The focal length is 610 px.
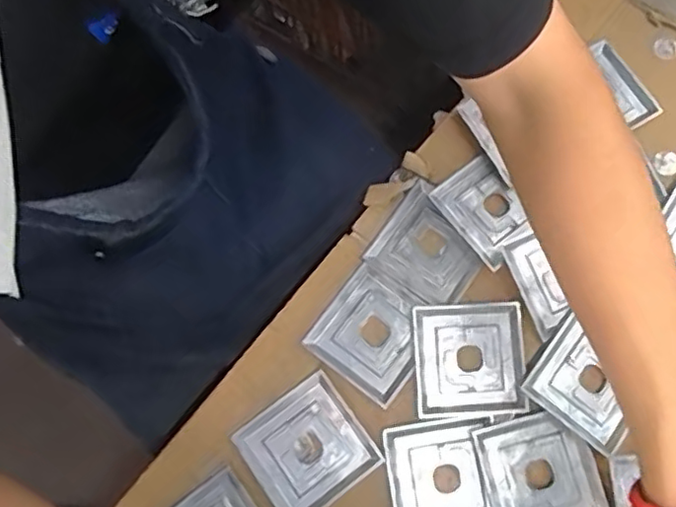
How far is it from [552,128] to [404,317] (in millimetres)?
242

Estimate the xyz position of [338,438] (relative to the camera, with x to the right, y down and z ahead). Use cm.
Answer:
(0.1, 14.9, 49.6)

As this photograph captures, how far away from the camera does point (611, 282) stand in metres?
0.304

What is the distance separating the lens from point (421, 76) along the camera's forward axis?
1.059 m

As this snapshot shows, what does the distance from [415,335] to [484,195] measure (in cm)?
13.9

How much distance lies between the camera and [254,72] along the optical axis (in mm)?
578

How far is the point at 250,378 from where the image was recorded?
0.519m

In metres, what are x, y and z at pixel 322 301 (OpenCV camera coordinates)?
(-0.013, 0.041, 0.528)

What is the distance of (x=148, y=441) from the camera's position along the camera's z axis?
0.590 meters

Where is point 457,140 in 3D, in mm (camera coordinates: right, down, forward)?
(110, -104, 555)

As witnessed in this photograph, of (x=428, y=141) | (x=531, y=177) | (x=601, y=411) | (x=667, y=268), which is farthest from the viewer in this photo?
(x=428, y=141)

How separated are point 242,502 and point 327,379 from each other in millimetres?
114

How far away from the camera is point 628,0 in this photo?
0.566 metres

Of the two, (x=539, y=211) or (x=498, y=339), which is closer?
(x=539, y=211)

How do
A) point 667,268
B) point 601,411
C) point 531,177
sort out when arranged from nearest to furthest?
point 667,268 < point 531,177 < point 601,411

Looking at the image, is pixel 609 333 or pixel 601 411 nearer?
pixel 609 333

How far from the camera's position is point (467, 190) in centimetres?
53.5

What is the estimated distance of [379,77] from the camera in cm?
114.6

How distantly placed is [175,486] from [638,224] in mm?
398

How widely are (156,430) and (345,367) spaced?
0.645 feet

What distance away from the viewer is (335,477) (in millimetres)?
489

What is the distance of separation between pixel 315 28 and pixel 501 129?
2.858ft

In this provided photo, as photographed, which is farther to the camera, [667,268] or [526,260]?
[526,260]
